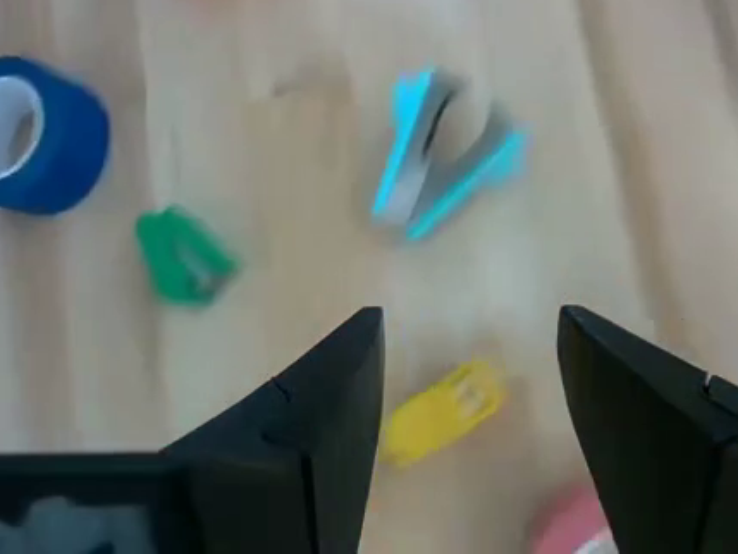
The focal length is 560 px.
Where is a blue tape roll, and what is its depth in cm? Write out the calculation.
Location: (30, 174)
Opposite edges: (5, 207), (40, 66)
Size in the image = sqrt((40 - 5)^2 + (207 - 66)^2) = 145 px
Real size: about 5.7 cm
Distance from the camera = focal length * real size / size in the image = 560 * 5.7 / 145 = 22.0 cm
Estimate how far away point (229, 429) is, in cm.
6.3
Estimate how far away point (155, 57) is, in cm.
23.4
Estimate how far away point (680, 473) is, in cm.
6.5
